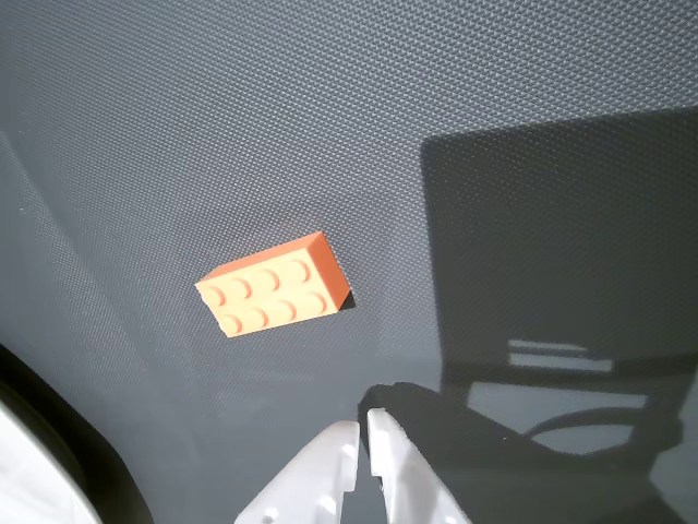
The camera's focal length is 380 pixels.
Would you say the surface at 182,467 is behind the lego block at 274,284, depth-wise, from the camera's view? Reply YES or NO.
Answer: YES
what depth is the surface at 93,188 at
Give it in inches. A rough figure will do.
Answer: That's 4 inches.
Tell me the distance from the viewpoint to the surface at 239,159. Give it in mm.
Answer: I'd say 87 millimetres.
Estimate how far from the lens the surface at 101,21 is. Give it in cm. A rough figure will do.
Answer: Depth: 8 centimetres.
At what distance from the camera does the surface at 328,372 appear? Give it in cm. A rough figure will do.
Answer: The surface at 328,372 sits about 11 centimetres away.
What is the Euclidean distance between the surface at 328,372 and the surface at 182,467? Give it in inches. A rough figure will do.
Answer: I'd say 4 inches.
